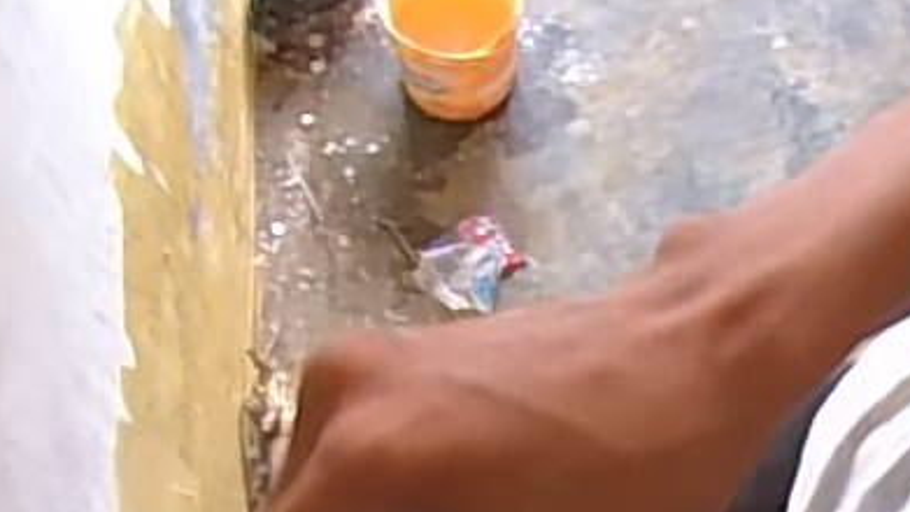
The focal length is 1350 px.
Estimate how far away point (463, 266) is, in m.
1.560
